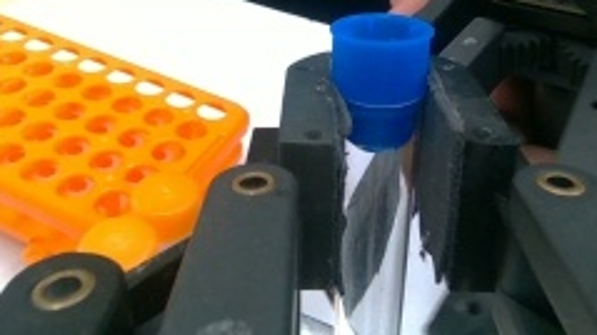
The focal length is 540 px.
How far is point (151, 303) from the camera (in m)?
0.070
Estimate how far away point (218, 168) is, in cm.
31.3
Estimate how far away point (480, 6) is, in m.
0.170
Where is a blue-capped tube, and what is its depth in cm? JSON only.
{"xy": [373, 228], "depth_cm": 10.0}
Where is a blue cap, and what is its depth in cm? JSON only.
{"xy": [363, 48], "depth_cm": 9.5}
